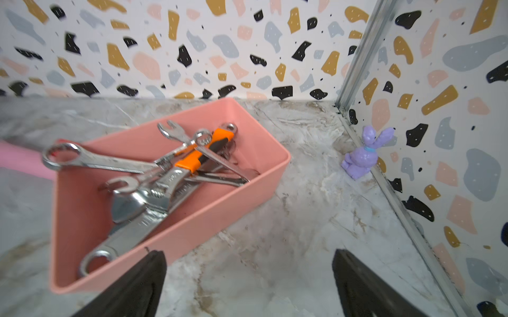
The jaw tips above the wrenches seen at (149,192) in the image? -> No
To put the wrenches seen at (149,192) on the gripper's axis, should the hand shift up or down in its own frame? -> Down
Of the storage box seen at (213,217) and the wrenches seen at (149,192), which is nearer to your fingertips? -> The storage box
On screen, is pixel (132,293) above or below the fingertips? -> Below
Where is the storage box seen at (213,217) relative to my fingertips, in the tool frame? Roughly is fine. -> Left 4 cm, down 5 cm, forward 8 cm
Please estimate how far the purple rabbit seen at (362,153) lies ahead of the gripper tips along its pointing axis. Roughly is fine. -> 19 cm
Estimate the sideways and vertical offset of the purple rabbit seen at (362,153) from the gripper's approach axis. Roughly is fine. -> Right 17 cm, down 3 cm
